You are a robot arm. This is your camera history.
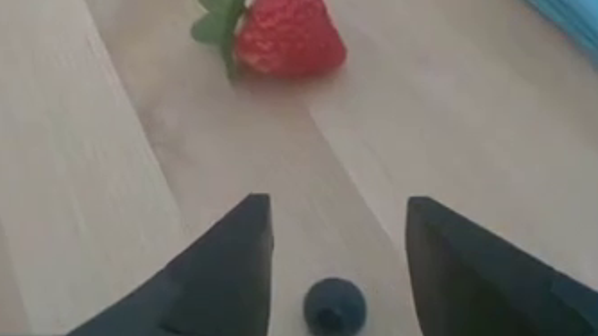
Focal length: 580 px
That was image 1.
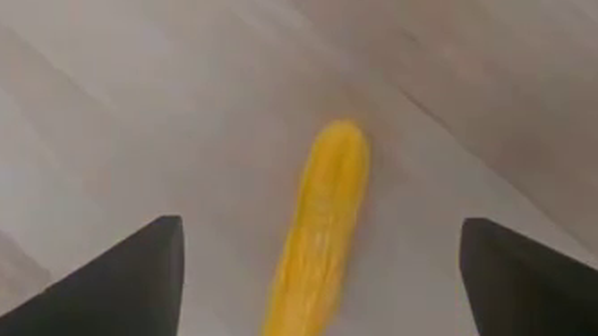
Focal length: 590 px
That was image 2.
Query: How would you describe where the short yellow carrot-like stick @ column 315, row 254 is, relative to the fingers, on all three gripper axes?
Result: Left 0.1 inches, down 0.2 inches, forward 0.2 inches
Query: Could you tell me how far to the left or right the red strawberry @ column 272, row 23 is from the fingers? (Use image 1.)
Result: Left 0.5 inches
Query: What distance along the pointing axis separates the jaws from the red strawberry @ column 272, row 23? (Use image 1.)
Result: About 2.6 inches
